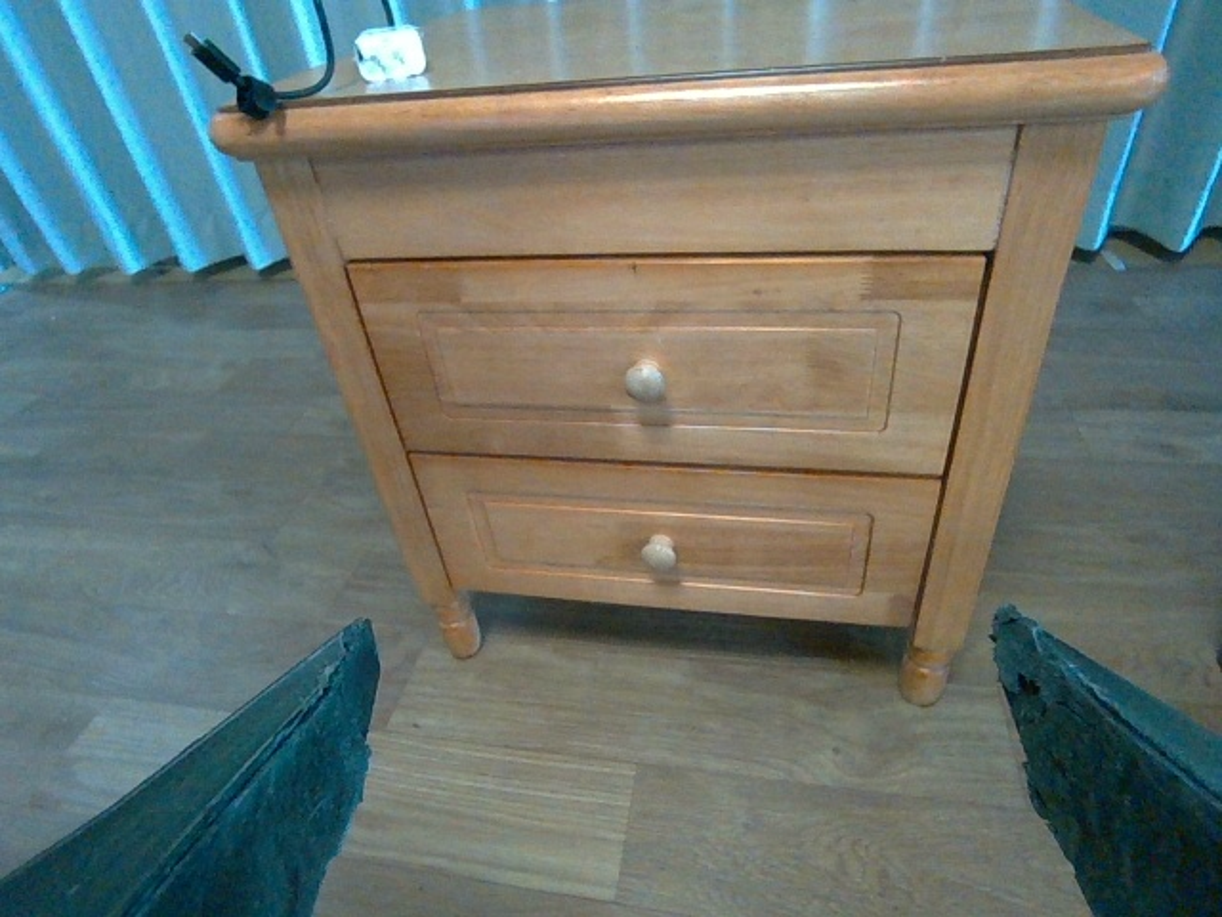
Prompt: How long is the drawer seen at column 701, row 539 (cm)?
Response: It comes to about 37.4 cm.

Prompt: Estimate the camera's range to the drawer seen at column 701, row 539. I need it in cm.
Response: Close to 56.4 cm.

